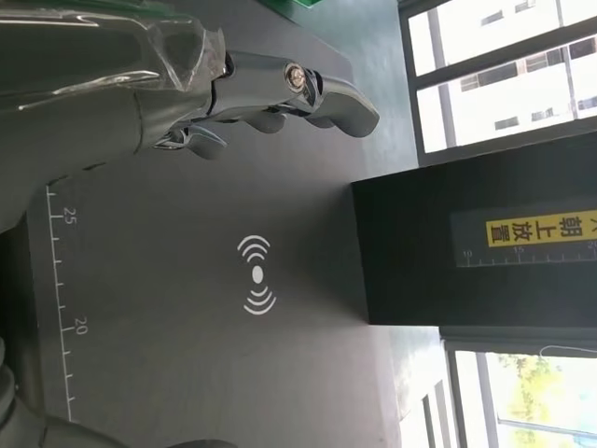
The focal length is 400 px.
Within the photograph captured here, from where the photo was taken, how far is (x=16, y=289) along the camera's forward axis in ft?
0.48

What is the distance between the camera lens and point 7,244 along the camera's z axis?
14.5 cm

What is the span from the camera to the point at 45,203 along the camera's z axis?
0.15 m

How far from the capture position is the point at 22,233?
0.15 meters

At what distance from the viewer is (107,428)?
16.4cm

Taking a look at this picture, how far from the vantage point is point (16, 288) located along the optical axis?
14.5cm
